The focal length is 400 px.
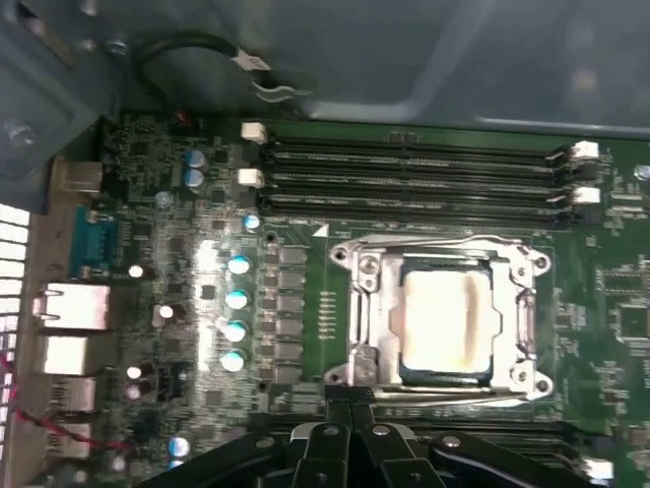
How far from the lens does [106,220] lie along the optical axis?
0.18 m

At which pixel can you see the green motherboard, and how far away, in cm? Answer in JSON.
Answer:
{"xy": [164, 203], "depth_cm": 18.5}

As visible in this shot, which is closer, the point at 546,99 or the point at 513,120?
the point at 546,99

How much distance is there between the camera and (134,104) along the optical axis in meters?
0.18

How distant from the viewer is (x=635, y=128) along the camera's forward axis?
19.2 cm

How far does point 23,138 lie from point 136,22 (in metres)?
0.05

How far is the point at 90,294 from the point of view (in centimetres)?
15.3

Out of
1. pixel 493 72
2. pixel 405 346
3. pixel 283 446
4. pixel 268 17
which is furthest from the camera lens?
pixel 405 346

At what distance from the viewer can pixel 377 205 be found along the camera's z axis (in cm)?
18.9

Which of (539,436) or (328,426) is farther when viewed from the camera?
(539,436)

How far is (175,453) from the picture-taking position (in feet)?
0.55

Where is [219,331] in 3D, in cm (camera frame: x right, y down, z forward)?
(-4.8, 3.8, 18.2)

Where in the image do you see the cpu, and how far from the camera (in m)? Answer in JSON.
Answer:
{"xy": [444, 320], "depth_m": 0.178}

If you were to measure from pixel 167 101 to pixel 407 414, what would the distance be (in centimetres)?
17.2

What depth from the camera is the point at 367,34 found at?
0.14 m

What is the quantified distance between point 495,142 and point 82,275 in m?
0.20

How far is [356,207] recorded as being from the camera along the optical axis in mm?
188

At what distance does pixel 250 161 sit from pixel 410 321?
100mm

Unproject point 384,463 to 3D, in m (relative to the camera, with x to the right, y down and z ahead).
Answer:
(0.014, 0.052, 0.097)
